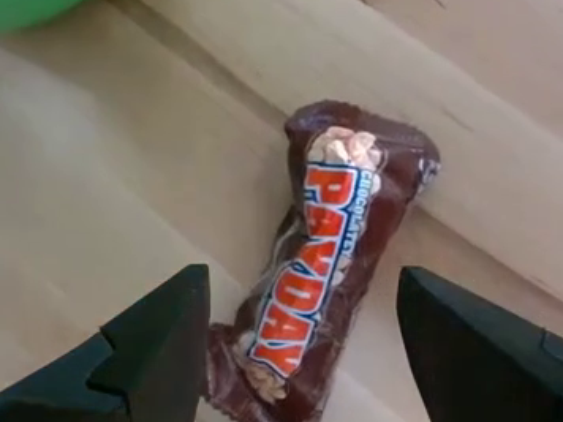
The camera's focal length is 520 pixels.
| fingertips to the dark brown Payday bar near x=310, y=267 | 20 mm |
